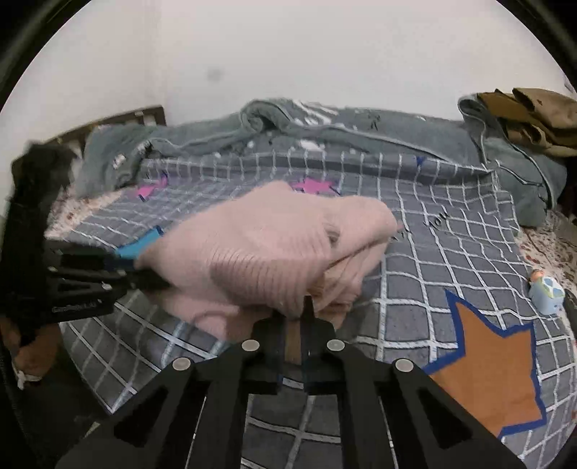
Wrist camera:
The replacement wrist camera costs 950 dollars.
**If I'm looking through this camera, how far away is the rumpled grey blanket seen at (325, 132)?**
Around 49.3 centimetres

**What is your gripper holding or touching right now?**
My gripper is touching a crumpled light pink cloth.

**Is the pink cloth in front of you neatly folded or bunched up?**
Bunched up

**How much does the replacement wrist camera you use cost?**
950 dollars

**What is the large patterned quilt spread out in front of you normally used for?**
Covering a bed

